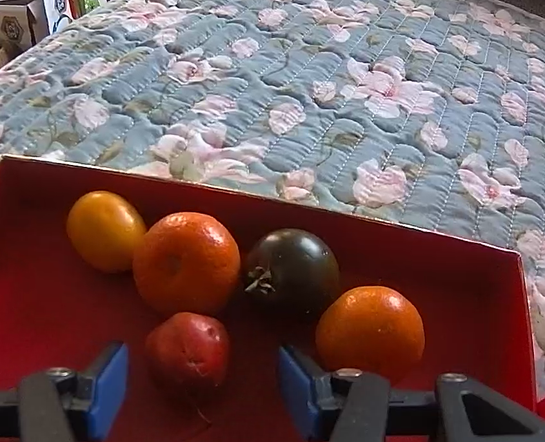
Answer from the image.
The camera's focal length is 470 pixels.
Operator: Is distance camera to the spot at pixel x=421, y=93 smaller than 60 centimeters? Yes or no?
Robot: Yes
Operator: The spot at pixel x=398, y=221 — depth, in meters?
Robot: 0.236 meters
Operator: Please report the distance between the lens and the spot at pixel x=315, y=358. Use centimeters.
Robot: 17.8 centimeters
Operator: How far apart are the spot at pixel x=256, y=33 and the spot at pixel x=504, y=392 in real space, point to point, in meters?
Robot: 0.296 meters
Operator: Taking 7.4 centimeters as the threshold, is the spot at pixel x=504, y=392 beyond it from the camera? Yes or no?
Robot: Yes
